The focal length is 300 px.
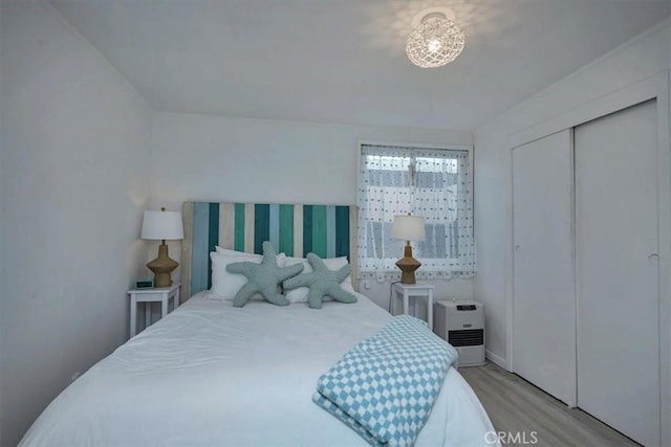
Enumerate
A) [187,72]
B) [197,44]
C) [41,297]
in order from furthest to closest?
1. [187,72]
2. [197,44]
3. [41,297]

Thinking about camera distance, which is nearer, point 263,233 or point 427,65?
point 427,65

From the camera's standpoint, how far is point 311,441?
1112 mm

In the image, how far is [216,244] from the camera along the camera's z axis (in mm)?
3107

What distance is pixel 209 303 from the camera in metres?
2.49

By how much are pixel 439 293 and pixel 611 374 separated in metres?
1.62

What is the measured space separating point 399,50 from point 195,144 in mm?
2236

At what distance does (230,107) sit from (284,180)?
35.0 inches

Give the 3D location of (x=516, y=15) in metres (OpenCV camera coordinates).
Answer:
(1.00, -1.15, 1.68)

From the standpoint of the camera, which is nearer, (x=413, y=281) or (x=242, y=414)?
(x=242, y=414)

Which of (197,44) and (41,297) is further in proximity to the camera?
(197,44)

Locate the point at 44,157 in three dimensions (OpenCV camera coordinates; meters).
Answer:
(-1.60, -0.36, 1.67)

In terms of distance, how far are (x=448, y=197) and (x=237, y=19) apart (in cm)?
273

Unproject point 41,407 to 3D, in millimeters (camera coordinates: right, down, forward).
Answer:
(-1605, 1007, 1656)

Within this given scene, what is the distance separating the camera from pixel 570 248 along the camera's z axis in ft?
7.70

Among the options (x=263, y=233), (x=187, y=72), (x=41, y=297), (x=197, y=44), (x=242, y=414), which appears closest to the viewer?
(x=242, y=414)

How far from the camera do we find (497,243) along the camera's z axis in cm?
317

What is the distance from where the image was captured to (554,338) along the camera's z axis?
2.46m

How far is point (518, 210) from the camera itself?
9.47ft

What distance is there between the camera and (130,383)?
3.81 feet

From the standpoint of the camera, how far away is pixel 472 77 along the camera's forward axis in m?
2.36

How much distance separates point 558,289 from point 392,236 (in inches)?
57.6

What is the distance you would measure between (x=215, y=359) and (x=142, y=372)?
28 centimetres
